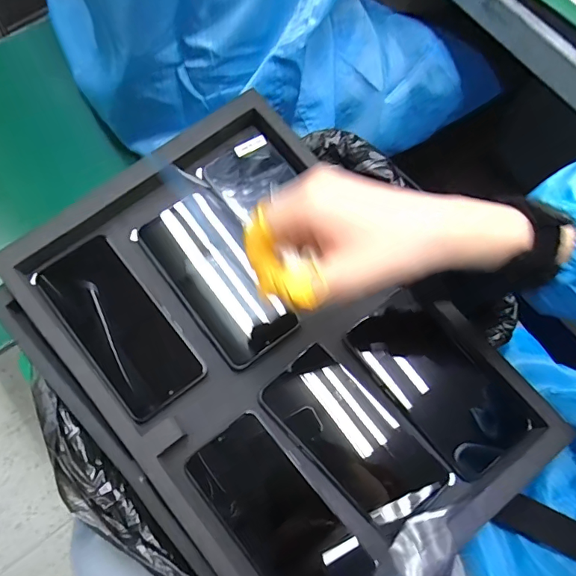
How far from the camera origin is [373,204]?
10.03 inches

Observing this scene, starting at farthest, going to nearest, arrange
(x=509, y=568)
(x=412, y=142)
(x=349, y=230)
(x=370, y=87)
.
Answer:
(x=412, y=142), (x=370, y=87), (x=509, y=568), (x=349, y=230)

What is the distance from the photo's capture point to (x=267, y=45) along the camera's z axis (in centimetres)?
49.1

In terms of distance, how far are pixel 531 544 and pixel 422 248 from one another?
0.31 m

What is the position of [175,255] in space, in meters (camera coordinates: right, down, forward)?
(-0.107, -0.030, 0.430)

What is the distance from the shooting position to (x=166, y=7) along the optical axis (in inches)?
17.00

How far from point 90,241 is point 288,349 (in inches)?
8.17

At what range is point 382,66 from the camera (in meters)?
0.57

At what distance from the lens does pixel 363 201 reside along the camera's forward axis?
254mm

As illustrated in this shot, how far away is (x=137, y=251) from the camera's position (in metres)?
0.42

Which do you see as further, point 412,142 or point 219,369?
point 412,142

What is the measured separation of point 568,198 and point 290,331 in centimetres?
22.9

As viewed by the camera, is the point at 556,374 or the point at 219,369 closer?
the point at 219,369

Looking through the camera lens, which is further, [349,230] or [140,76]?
[140,76]

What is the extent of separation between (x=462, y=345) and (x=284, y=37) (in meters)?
0.35

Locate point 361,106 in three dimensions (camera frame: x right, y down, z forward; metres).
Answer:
(0.089, -0.220, 0.580)

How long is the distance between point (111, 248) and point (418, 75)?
42.6 centimetres

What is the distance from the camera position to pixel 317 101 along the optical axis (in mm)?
557

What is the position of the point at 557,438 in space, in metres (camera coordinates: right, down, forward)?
(0.220, 0.123, 0.367)

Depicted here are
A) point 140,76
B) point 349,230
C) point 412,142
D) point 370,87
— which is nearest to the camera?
point 349,230

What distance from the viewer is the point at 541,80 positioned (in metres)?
0.49

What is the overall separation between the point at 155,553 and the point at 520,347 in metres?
0.45

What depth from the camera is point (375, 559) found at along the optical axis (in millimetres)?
351
